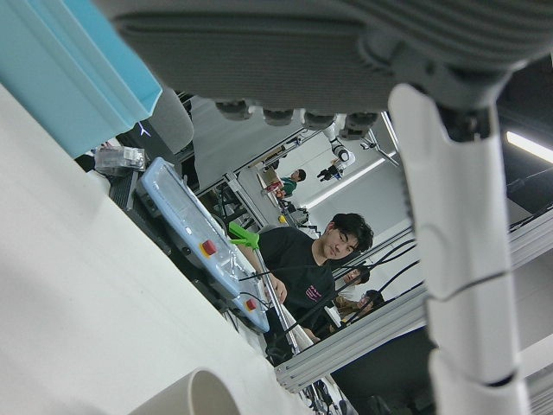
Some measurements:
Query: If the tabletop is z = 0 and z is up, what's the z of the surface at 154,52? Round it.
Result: Its height is 9 inches.
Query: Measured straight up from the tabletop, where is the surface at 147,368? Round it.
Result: Its height is 0 inches.
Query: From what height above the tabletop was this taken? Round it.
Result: It's 10 inches up.
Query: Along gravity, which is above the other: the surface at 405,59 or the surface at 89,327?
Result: It's the surface at 405,59.
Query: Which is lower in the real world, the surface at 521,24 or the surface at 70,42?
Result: It's the surface at 70,42.
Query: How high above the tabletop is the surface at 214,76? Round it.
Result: It's 9 inches up.
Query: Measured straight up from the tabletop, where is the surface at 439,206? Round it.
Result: Its height is 10 inches.
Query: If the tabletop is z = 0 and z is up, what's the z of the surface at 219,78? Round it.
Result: It's 9 inches up.
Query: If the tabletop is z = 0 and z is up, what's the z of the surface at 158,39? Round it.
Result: It's 9 inches up.
